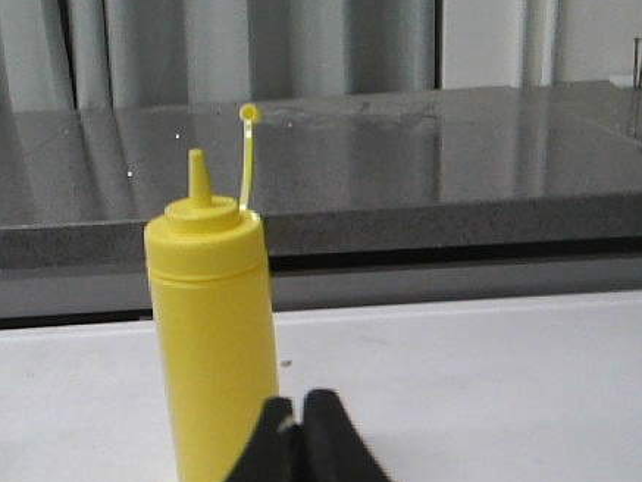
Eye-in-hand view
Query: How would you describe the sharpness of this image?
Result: The image is somewhat soft and low in resolution, with little fine detail visible.
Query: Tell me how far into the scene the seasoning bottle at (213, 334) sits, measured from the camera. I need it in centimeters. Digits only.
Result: 36.0
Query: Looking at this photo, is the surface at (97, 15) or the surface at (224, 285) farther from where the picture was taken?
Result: surface at (97, 15)
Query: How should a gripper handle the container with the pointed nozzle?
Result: Grasp its body gently, keeping it upright
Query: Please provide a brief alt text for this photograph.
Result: Yellow squeeze bottle on a white surface
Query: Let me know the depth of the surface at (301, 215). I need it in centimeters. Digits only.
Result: 60.5
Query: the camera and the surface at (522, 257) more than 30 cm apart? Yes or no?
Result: Yes
